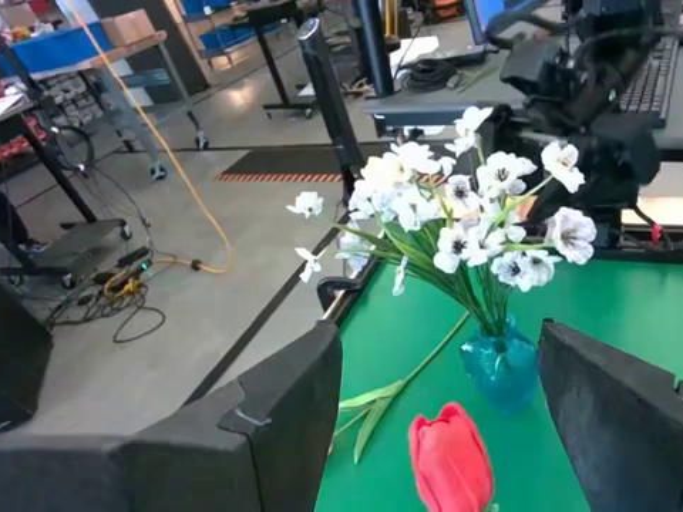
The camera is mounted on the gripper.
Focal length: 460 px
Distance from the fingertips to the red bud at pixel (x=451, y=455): 9 centimetres.
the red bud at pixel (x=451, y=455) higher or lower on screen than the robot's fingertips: Lower.
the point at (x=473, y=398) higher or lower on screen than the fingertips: Lower.
